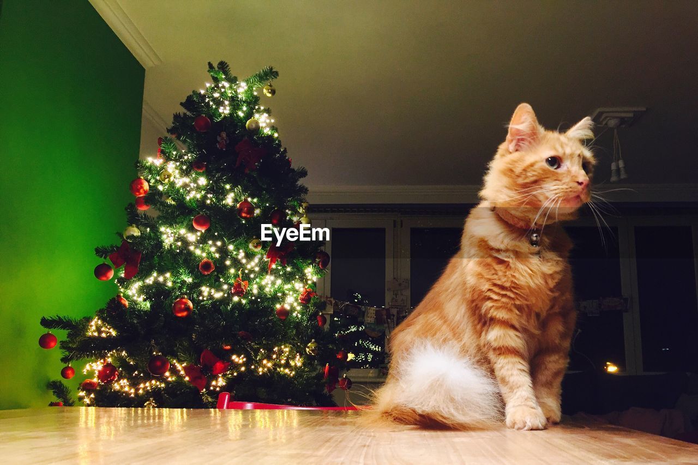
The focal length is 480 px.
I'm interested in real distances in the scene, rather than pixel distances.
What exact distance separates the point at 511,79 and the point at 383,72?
62 cm

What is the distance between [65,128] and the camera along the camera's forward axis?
5.48 ft

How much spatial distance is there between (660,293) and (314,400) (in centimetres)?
320

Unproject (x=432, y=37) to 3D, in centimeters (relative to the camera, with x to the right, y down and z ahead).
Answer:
(35, -83, 204)

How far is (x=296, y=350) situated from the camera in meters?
1.72

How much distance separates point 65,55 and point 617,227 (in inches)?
156

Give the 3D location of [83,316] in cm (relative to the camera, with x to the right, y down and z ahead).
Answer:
(-97, 31, 175)

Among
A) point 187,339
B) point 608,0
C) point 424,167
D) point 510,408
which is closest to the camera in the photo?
point 510,408

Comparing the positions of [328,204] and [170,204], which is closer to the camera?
[170,204]

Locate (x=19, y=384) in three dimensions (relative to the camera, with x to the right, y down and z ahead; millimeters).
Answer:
(-977, 450, 1427)

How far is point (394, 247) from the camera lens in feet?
13.0

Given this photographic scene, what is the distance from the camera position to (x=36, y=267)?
1499mm

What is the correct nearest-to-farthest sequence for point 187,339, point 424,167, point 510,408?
point 510,408
point 187,339
point 424,167

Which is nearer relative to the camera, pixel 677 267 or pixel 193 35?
pixel 193 35

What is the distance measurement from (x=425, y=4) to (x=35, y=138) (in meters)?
1.44

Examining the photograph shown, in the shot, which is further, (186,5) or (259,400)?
(186,5)

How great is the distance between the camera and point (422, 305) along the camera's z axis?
2.06 feet

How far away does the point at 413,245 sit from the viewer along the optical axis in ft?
13.0

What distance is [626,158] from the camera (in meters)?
3.01

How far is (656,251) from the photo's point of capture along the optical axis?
150 inches

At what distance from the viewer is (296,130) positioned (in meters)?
2.94

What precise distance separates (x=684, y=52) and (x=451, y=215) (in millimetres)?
2007

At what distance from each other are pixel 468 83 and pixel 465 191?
145cm
